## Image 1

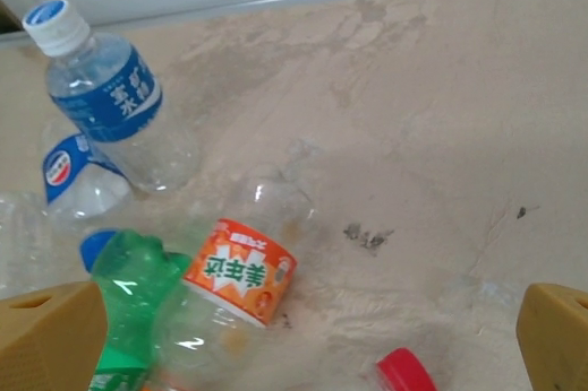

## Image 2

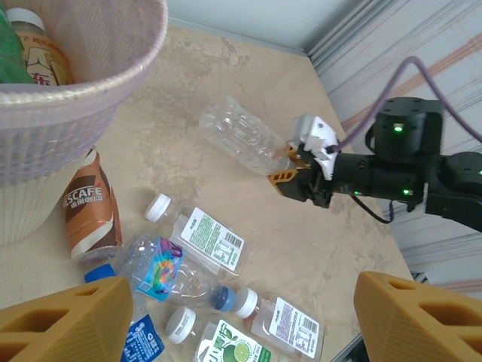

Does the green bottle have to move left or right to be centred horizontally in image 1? right
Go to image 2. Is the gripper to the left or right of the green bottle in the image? right
